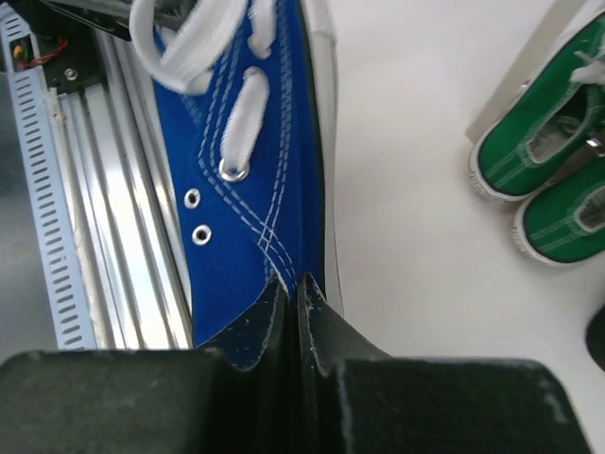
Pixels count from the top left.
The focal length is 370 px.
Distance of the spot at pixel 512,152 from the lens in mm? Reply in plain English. Looks like 280 mm.
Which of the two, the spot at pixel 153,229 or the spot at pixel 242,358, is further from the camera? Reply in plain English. Probably the spot at pixel 153,229.
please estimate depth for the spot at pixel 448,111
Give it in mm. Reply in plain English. It's roughly 395 mm from the lens.
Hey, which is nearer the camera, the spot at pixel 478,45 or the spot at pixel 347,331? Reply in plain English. That's the spot at pixel 347,331.
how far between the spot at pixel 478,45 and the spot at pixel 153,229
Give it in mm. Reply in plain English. Best guess: 412 mm.
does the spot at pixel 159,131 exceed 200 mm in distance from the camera yes
